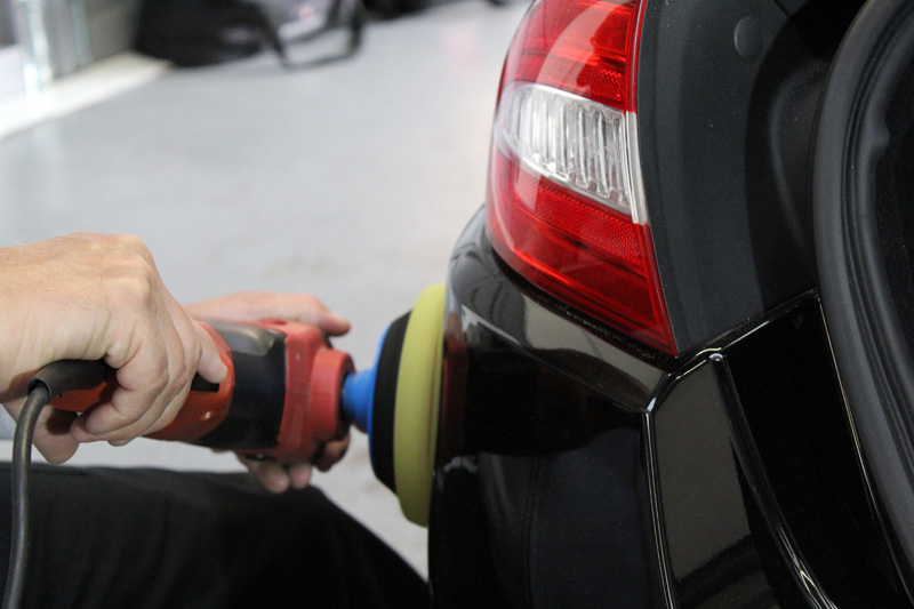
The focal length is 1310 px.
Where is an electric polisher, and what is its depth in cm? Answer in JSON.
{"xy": [311, 397], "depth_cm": 99.6}
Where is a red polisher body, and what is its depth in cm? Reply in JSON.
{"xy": [257, 393], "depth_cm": 93.6}
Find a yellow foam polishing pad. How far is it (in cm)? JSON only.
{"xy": [418, 405], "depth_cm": 93.4}
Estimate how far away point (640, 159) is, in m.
0.751
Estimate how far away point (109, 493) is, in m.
0.908
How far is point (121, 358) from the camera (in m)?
0.723
